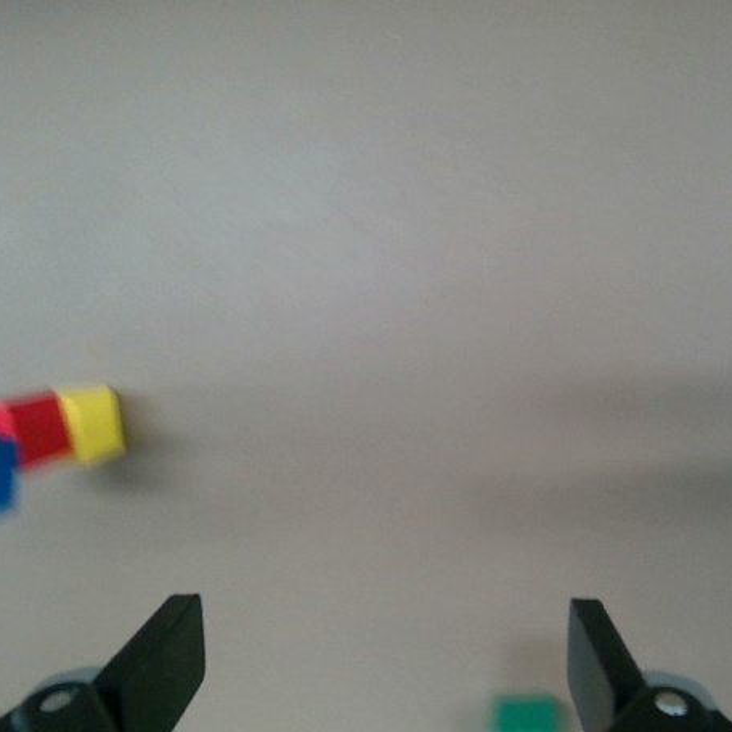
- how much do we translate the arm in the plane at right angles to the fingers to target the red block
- 265 mm to the left, then 6 mm up
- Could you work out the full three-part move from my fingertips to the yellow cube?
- 250 mm to the left, then 8 mm up, then 314 mm forward
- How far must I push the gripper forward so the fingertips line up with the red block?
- 265 mm
